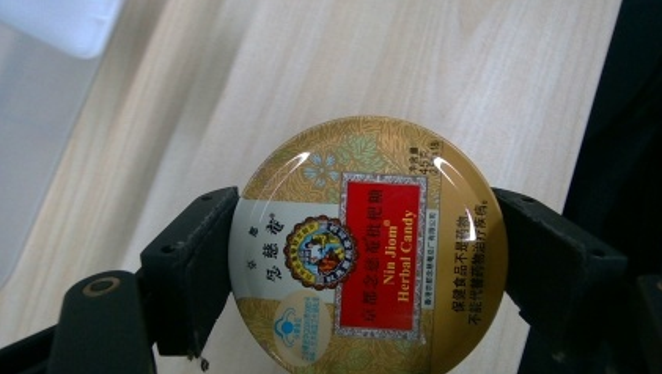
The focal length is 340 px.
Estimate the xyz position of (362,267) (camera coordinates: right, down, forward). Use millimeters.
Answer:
(7, 19, 80)

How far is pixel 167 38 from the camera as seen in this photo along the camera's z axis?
166 millimetres

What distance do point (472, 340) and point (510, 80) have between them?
0.440ft

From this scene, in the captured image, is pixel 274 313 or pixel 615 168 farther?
pixel 615 168

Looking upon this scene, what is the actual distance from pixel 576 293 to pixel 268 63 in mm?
150

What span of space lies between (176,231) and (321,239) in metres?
0.032

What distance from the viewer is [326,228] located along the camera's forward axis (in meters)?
0.080

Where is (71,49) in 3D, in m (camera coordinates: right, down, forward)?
(-0.127, -0.067, 0.166)

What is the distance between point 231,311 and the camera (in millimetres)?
157

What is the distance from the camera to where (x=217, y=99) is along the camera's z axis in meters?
0.164

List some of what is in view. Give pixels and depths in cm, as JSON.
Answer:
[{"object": "round gold candy tin", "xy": [368, 250], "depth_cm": 8.0}]

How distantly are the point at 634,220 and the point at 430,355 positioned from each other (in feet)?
0.733

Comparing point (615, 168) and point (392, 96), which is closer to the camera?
point (392, 96)

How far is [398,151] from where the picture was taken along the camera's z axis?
0.262 feet

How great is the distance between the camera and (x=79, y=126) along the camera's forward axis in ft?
0.534

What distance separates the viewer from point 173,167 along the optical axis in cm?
16.1

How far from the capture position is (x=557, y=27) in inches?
6.57

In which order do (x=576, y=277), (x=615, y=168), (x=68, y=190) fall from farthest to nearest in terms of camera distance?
(x=615, y=168) → (x=68, y=190) → (x=576, y=277)
